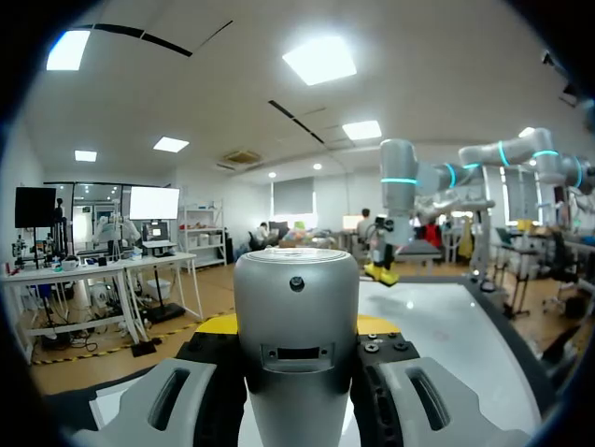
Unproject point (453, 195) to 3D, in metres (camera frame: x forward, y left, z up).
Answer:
(1.228, -1.259, 0.237)

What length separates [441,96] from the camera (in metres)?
1.696

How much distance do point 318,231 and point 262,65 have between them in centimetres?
429.3

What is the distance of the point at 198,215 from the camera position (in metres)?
4.755

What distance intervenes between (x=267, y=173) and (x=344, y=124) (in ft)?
9.347

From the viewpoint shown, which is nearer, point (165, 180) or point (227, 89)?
point (227, 89)

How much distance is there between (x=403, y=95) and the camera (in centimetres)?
193.4

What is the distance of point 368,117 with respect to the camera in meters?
2.643

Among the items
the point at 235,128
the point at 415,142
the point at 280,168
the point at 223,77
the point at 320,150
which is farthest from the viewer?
the point at 280,168

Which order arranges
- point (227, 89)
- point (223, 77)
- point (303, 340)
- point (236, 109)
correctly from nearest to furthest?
point (303, 340)
point (223, 77)
point (227, 89)
point (236, 109)

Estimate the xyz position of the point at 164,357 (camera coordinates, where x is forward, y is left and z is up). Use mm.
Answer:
(1039, 1075, -1057)

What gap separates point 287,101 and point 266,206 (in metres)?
4.119

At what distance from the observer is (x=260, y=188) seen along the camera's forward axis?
6288 millimetres

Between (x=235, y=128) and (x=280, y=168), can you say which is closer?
(x=235, y=128)

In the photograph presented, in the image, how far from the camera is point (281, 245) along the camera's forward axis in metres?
2.445

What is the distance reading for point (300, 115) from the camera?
2686 millimetres

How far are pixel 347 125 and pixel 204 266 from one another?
455.2 cm

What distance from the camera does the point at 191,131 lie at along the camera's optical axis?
8.990ft

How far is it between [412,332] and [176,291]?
3325 millimetres

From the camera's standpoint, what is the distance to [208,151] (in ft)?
12.239

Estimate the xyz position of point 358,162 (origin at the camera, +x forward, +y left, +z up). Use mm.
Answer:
(4547, -1482, 1513)

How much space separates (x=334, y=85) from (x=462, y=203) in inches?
75.08
